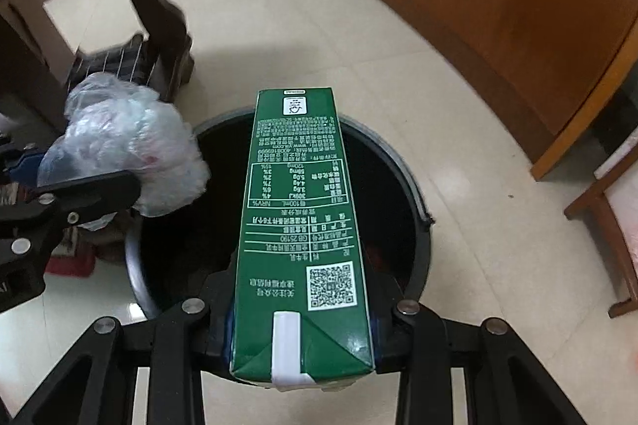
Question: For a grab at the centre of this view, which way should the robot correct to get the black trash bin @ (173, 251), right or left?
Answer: left

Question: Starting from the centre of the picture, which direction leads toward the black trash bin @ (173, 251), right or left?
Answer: left

